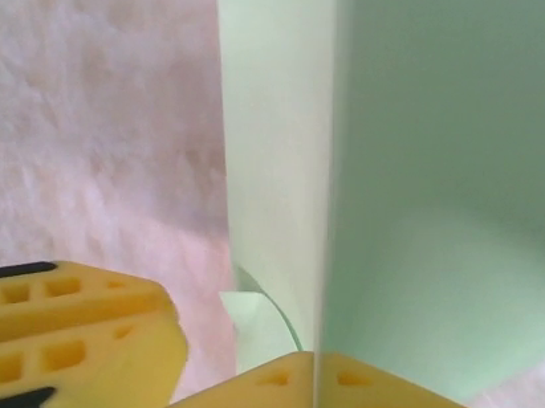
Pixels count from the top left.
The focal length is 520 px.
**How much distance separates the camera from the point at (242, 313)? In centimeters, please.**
20.4 centimeters.

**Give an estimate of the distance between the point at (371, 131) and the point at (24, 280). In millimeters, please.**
102 millimeters.

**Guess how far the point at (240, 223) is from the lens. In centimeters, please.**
19.1 centimeters.

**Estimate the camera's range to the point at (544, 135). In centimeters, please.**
10.1 centimeters.

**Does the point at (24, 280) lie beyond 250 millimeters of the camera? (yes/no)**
No.

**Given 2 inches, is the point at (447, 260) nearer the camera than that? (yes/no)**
No.

